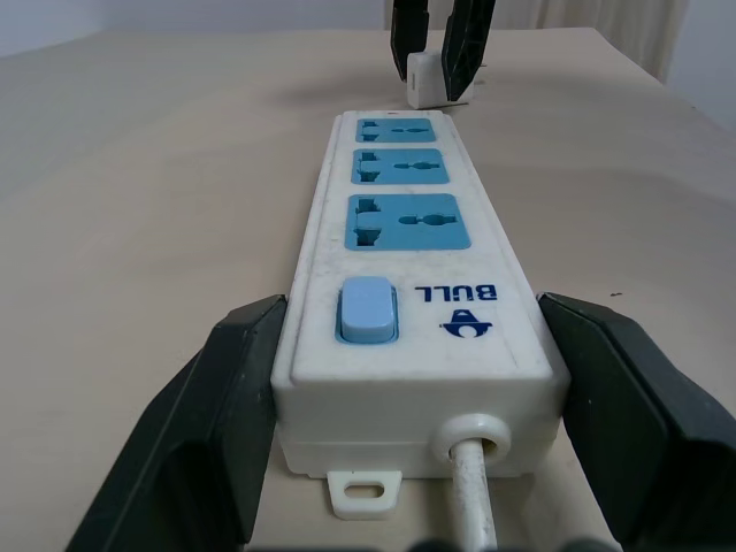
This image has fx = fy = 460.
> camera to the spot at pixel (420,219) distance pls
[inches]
5.0
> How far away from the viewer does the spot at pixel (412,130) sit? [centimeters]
19.8
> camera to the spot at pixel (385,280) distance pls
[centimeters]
9.9
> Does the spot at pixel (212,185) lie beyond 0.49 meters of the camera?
no
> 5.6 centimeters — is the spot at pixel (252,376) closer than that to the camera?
no
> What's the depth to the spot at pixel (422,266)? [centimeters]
10.9
